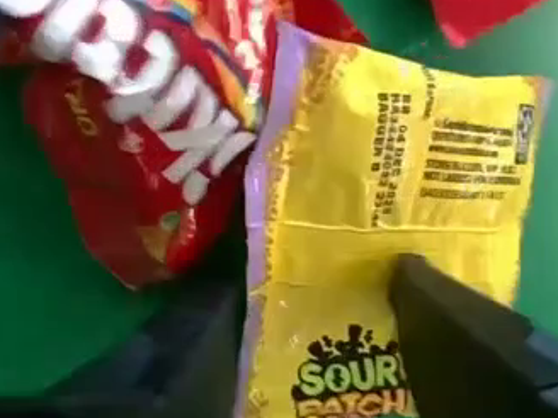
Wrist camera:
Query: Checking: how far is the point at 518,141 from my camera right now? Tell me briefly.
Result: 4.2 inches from the camera.
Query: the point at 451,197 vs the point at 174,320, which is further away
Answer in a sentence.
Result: The farther one is the point at 451,197.
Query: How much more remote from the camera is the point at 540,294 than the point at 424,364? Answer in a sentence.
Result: That's about 2.1 inches.
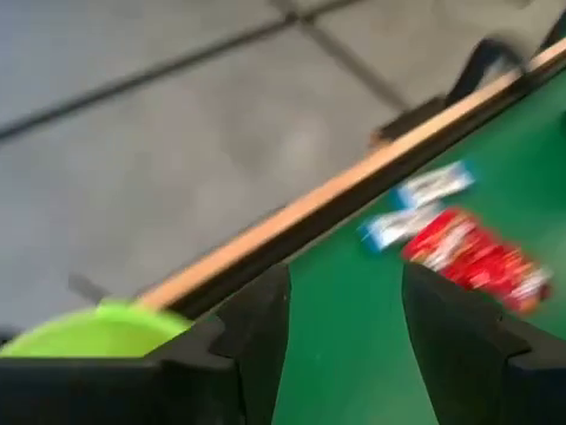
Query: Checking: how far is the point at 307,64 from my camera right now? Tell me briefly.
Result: 70.6 inches from the camera.
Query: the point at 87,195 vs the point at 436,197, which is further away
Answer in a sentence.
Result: The farther one is the point at 87,195.
